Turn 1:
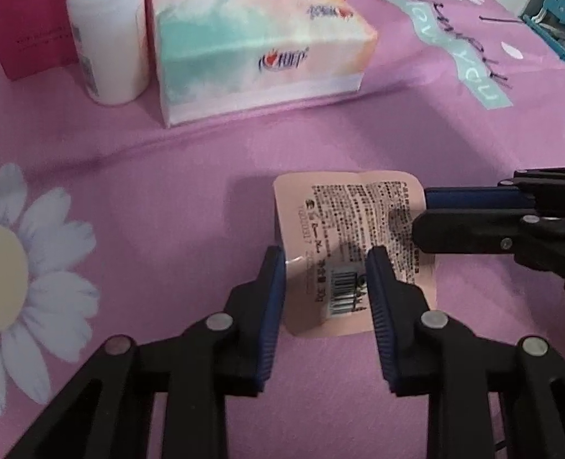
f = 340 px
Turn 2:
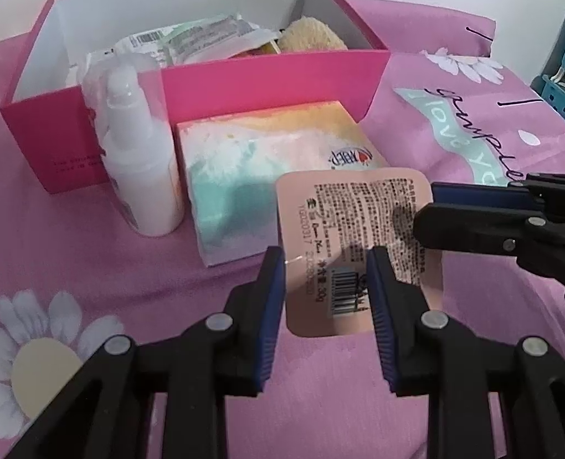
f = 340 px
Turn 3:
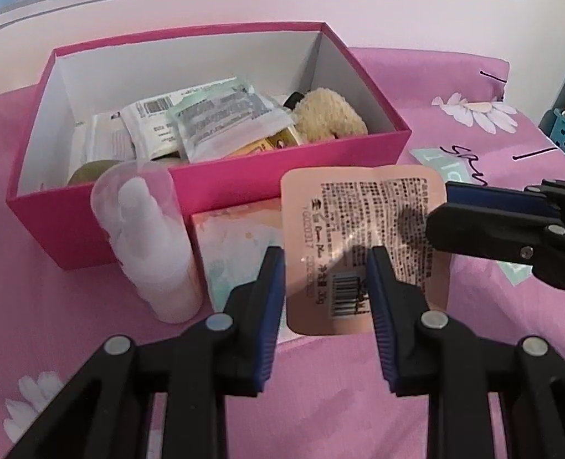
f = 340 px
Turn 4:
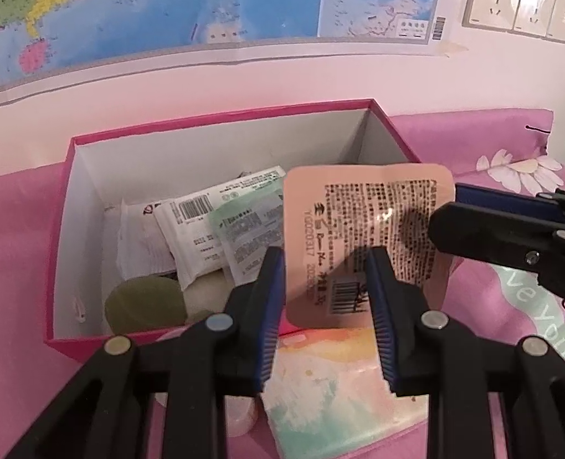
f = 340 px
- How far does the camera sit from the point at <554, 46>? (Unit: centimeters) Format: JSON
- {"estimate_cm": 33.2}
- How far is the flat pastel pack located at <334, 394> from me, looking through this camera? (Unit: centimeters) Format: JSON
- {"estimate_cm": 18.1}
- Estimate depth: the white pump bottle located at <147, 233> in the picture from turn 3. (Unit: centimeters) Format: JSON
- {"estimate_cm": 15.8}
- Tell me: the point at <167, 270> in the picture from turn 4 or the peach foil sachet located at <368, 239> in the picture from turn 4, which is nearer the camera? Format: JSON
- {"estimate": "peach foil sachet located at <368, 239> in the picture from turn 4"}
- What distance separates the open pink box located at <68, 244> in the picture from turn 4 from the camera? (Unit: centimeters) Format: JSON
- {"estimate_cm": 21.6}
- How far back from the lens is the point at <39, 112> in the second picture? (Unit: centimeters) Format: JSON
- {"estimate_cm": 16.3}
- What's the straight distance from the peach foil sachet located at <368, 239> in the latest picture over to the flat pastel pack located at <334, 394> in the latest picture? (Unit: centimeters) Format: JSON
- {"estimate_cm": 11.0}
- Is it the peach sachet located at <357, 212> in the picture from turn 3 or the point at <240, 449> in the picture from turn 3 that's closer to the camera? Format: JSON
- {"estimate": "peach sachet located at <357, 212> in the picture from turn 3"}
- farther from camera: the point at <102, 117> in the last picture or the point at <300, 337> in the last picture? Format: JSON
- {"estimate": "point at <102, 117> in the last picture"}
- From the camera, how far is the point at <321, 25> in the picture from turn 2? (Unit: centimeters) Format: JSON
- {"estimate_cm": 23.5}
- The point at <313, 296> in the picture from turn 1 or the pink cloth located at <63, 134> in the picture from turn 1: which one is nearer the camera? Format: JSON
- {"estimate": "point at <313, 296> in the picture from turn 1"}
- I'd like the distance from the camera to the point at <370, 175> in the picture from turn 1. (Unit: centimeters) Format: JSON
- {"estimate_cm": 13.6}
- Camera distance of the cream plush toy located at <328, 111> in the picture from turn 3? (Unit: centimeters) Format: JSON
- {"estimate_cm": 24.2}
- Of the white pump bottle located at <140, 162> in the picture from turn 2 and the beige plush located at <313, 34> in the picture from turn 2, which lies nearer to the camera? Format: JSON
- {"estimate": "white pump bottle"}
